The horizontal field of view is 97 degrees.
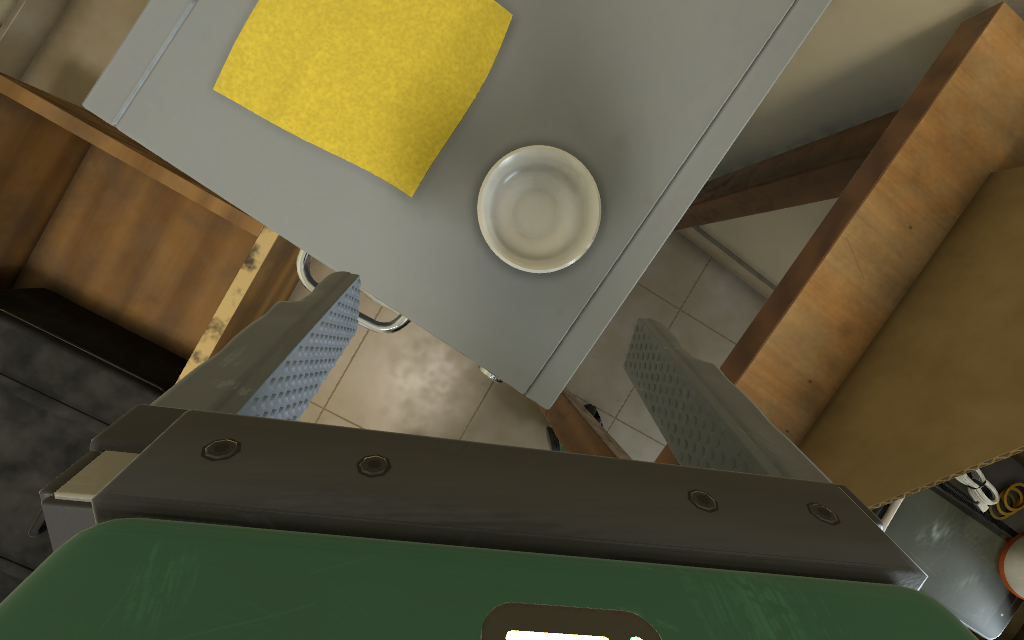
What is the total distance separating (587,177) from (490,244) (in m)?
0.08

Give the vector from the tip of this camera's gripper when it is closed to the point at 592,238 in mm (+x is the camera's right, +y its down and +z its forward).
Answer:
(57, -54, 111)

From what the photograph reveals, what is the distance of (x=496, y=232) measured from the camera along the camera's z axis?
0.30 meters

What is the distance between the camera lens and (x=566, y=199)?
0.31 metres

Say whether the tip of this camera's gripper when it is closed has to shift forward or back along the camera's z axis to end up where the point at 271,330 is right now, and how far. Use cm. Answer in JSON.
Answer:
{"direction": "back", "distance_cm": 6.7}

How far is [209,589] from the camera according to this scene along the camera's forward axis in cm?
4.5

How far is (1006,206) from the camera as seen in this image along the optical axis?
0.31 meters

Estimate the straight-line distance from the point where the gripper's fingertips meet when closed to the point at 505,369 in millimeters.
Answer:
147

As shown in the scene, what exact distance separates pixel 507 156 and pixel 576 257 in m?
0.08

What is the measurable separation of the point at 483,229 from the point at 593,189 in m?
0.07

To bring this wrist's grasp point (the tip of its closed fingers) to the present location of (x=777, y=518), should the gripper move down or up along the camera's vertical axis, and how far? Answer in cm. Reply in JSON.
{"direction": "down", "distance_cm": 2.9}

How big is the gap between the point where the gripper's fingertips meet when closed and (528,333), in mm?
143

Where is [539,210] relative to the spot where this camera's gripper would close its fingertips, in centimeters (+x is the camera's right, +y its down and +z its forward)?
(2.4, -7.6, 12.7)

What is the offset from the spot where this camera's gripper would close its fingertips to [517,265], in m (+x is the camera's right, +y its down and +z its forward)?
(0.009, -0.036, 0.107)

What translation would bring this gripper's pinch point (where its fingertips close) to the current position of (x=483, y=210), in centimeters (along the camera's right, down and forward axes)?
(-1.3, -7.0, 10.3)

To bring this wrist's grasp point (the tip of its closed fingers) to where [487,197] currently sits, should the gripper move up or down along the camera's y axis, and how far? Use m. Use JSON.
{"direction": "up", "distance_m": 0.080}

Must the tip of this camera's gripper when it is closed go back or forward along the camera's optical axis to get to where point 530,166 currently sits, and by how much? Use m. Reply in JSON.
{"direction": "forward", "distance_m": 0.117}

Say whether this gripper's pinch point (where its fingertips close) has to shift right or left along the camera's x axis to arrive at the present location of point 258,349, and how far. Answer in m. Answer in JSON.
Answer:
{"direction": "left", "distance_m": 0.055}

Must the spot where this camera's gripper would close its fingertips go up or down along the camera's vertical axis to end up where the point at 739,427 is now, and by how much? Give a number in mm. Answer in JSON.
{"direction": "down", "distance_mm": 26}

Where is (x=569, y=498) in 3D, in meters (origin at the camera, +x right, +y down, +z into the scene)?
(0.008, 0.026, 0.067)
